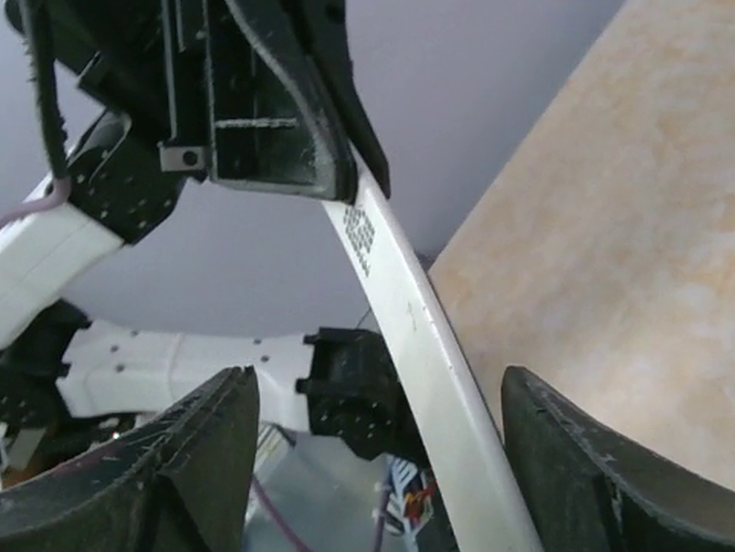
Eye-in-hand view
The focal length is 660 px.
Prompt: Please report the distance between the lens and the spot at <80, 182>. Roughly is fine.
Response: The camera is 37 cm from the spot at <80, 182>.

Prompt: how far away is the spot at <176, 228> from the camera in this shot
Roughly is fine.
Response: Somewhere near 79 cm.

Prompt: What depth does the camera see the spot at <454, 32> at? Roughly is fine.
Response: I'd estimate 72 cm.

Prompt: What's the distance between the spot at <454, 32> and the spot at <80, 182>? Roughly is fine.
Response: They're about 49 cm apart.

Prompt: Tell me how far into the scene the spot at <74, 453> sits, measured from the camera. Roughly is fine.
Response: That's 58 cm.

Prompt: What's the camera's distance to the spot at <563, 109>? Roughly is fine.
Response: Close to 68 cm.

